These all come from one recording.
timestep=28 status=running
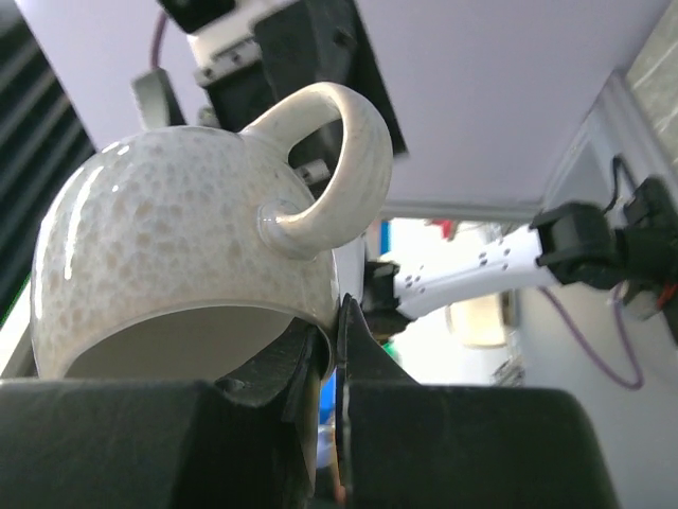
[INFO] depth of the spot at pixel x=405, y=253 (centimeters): 248.2
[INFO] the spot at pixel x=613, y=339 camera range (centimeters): 56.8
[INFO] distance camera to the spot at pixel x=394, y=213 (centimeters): 83.4
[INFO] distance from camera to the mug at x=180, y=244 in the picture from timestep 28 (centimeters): 9.8
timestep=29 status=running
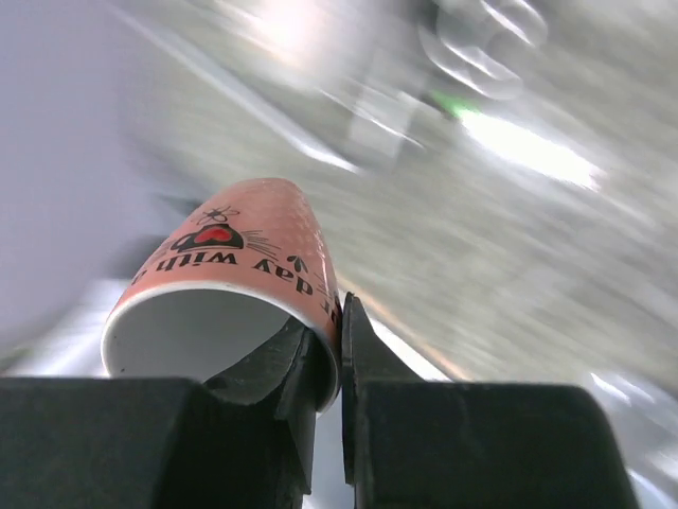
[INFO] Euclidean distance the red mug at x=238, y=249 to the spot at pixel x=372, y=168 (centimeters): 31.1
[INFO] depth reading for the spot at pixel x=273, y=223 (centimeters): 13.0
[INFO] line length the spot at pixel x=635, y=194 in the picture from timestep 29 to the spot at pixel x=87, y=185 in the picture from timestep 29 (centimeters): 72.1
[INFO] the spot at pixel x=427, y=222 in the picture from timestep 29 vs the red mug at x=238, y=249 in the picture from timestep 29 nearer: red mug at x=238, y=249 in the picture from timestep 29
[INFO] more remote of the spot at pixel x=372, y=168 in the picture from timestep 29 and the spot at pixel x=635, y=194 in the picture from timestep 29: spot at pixel x=372, y=168 in the picture from timestep 29
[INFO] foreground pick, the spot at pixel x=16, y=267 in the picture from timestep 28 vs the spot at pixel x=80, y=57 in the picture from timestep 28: spot at pixel x=80, y=57 in the picture from timestep 28
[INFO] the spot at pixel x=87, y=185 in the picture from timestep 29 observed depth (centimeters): 65.8
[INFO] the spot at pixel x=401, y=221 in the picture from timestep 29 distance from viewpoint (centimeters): 40.3
